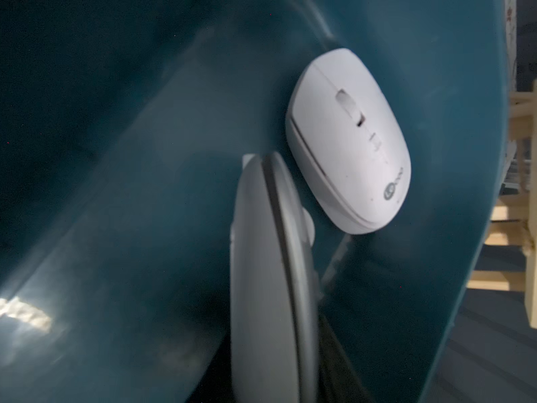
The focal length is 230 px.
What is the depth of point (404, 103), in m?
0.119
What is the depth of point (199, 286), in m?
0.099
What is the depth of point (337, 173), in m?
0.100
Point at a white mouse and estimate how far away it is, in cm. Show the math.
Location: (346, 141)
Edges: (308, 65), (387, 223)
Span in pixels = √((387 - 308)² + (223 - 65)²) = 177 px
Actual span ≈ 8.1 cm
Distance from the camera = focal length · actual span / span in pixels = 230 · 8.1 / 177 = 10.5 cm
